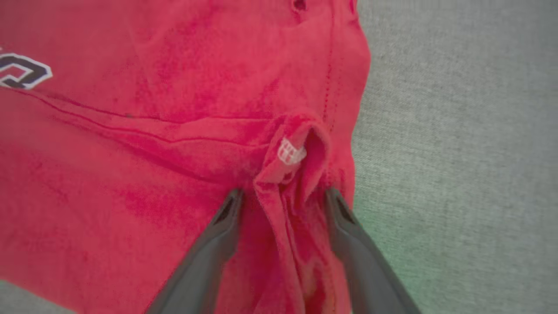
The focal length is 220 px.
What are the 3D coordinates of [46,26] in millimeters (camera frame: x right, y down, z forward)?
(-149, -95, 128)

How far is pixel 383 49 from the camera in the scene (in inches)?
4.87

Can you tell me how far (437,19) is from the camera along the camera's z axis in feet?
0.420

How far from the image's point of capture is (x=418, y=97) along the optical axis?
0.385 feet

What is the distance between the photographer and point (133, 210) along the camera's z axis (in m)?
0.112

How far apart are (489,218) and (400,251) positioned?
0.050 m

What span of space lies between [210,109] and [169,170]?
0.039 meters

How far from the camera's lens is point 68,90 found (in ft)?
0.401

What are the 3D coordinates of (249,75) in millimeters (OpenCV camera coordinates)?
(-16, -55, 119)

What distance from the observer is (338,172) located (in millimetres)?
108

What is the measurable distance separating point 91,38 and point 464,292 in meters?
0.251

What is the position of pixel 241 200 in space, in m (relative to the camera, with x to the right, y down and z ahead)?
(-0.017, 0.012, 0.100)

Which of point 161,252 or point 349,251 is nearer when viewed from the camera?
point 349,251

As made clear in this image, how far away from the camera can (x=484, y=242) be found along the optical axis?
0.105m

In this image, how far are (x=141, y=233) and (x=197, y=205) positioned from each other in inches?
1.27

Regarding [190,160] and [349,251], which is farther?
[190,160]

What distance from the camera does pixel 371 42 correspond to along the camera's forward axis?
0.125 metres

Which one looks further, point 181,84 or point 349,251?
point 181,84

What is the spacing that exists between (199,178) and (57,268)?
3.58 inches

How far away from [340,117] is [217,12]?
0.096 m

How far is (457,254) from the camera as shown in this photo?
10.4 centimetres
